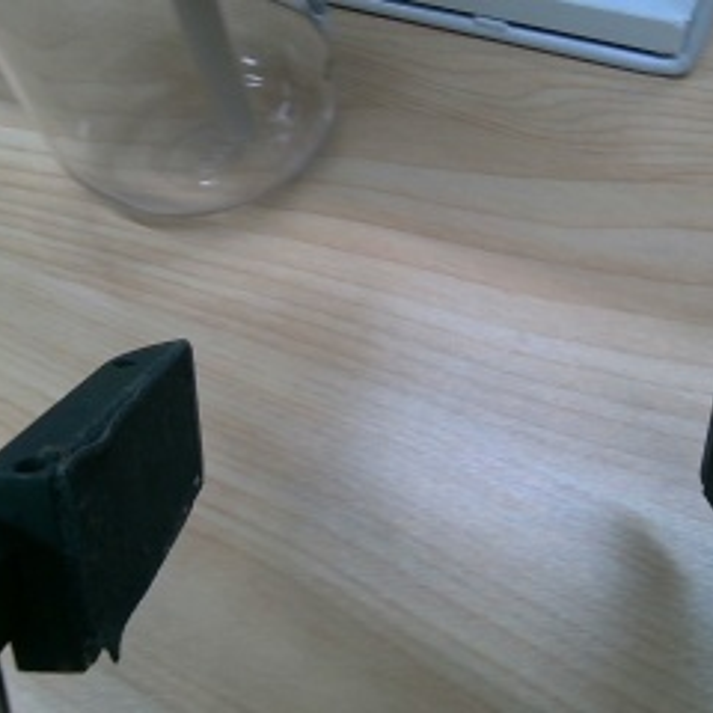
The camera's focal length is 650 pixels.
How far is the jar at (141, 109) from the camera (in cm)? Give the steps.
Actual span: about 9.2 cm
Endpoints: (25, 109), (334, 109)
Apparent span = 334 - 25 = 309 px
Depth = focal length * actual span / apparent span = 650 * 9.2 / 309 = 19.4 cm
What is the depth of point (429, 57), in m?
0.193
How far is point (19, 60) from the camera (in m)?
0.203
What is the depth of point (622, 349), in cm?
13.3
